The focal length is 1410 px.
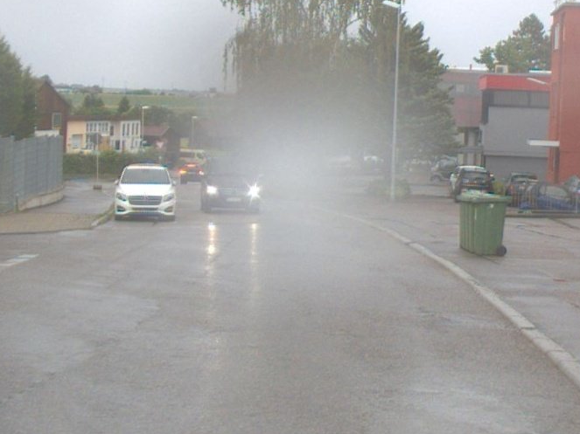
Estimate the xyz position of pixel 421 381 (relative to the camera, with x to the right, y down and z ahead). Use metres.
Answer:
(1.00, 1.20, 10.75)

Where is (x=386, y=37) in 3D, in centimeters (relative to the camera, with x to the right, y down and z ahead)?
(457, -814, 6696)

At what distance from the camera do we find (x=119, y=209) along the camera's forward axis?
140ft

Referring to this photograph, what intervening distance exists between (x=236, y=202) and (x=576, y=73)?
26.5m

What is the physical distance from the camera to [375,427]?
8.75 m

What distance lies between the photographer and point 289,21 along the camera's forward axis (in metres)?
63.9

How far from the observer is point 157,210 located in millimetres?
42140

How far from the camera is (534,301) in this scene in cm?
1640

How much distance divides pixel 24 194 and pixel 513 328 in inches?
1278

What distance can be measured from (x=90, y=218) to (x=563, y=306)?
2698 cm

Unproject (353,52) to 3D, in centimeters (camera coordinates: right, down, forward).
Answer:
(304, -739, 6666)

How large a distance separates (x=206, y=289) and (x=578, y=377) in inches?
349

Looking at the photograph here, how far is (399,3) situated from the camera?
6406 centimetres

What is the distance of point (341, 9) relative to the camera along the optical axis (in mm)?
69134

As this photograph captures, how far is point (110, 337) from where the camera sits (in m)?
13.5

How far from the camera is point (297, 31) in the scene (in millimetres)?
70018
